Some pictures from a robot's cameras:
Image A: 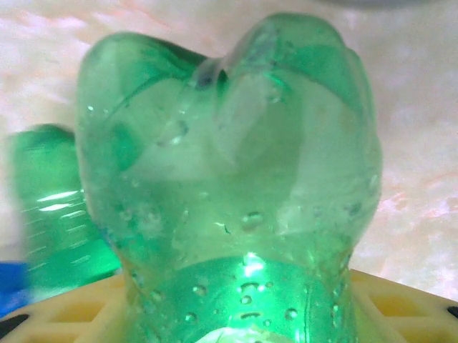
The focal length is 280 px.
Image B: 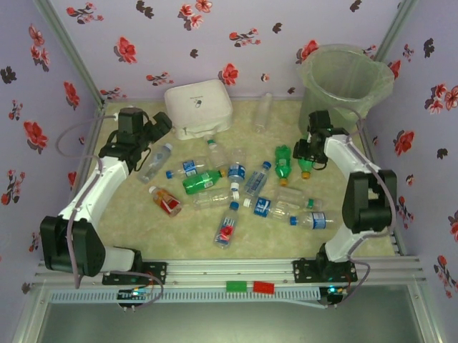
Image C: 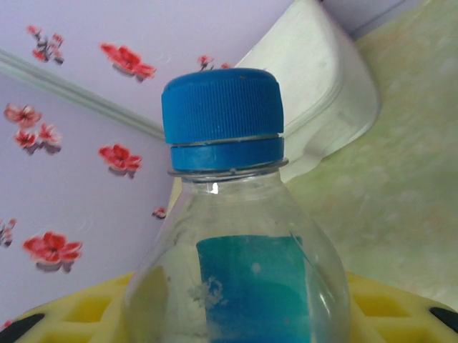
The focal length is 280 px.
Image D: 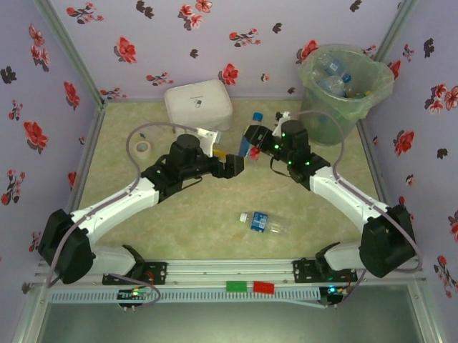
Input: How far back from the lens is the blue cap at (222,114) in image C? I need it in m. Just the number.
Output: 0.068
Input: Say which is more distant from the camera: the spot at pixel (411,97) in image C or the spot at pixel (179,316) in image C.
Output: spot at pixel (411,97) in image C
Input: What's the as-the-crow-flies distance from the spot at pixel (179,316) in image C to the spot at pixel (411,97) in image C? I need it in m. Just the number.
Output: 0.359
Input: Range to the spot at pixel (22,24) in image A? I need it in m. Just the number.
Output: 0.171
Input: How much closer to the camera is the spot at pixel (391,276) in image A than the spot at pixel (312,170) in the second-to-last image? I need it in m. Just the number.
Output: 0.235
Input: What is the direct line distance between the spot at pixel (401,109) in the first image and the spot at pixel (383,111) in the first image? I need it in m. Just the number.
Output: 0.010
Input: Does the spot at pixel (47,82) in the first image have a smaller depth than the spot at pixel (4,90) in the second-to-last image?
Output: yes
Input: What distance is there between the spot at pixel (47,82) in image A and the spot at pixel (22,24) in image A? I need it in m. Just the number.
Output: 0.038
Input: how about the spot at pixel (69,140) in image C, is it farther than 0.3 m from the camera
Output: yes
